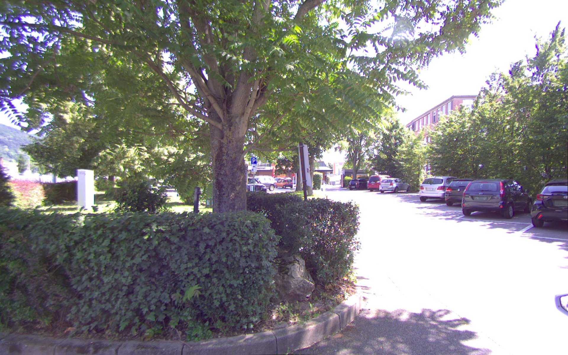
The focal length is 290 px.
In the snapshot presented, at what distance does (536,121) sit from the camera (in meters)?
12.4

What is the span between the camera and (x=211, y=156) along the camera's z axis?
15.4ft

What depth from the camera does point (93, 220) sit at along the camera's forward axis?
841 centimetres

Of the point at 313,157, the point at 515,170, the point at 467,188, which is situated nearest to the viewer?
the point at 467,188

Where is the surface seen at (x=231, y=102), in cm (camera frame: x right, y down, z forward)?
(-83, -112, 439)

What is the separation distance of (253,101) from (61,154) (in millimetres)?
14742

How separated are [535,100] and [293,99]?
14705 mm

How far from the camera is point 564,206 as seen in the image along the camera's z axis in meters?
8.44

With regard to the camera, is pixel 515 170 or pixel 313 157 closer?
pixel 515 170

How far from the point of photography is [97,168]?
14082 mm

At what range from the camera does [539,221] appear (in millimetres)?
9107

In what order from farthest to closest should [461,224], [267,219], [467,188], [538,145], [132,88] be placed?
[538,145] > [467,188] > [461,224] > [267,219] > [132,88]

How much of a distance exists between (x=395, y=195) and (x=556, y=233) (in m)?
14.8

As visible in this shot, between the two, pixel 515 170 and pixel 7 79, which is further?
pixel 515 170

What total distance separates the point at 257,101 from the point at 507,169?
631 inches

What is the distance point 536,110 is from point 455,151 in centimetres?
897

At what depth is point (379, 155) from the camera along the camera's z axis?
132ft

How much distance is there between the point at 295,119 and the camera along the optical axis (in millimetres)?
4049

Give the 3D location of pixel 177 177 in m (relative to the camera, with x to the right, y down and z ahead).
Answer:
(-2.68, -0.05, 7.17)

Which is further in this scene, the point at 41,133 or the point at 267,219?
the point at 41,133

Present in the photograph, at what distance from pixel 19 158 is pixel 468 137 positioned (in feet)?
213

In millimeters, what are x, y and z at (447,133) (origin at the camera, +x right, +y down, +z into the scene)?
(11394, -3118, 20580)

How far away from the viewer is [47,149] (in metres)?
14.9
